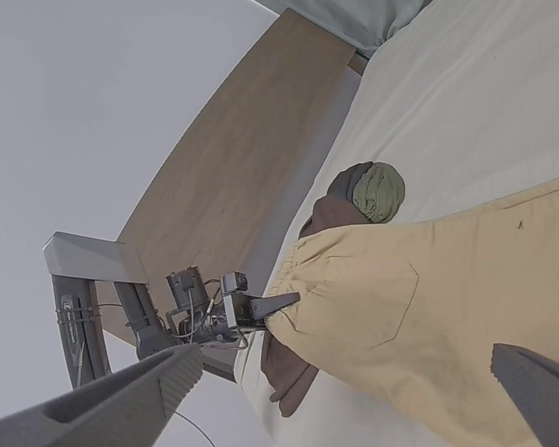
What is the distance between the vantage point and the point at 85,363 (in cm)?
32.1

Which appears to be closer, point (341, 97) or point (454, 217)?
point (454, 217)

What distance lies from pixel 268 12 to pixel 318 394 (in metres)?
1.530

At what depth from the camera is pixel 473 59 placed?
47.1cm

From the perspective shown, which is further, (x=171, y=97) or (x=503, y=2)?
(x=171, y=97)

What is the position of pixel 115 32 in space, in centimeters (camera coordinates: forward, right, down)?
(109.9, -71.4, -75.4)

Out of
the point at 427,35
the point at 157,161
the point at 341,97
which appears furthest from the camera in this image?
the point at 341,97

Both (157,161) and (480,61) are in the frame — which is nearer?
(480,61)

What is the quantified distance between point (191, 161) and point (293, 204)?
1.281 ft

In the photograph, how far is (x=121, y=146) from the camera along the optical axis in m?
1.041

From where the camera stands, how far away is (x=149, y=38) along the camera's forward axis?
1.133 m

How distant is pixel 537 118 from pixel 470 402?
1.079 ft

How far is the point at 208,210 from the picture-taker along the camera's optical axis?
41.27 inches

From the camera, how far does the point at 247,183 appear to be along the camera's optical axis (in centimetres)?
109.3

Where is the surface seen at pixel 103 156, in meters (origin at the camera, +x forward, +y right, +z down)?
(1.021, -0.621, -0.218)

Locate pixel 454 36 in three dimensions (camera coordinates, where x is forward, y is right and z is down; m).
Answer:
(0.604, 0.419, -0.467)

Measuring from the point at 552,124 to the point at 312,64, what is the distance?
1.164 m

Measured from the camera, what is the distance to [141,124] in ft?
3.516

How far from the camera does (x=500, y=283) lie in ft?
0.814

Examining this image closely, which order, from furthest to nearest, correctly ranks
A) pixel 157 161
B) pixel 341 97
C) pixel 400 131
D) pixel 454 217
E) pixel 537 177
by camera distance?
pixel 341 97 > pixel 157 161 > pixel 400 131 > pixel 454 217 > pixel 537 177

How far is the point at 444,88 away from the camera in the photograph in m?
0.536

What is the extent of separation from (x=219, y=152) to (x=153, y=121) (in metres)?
0.272

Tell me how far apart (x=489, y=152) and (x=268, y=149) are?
0.872 meters
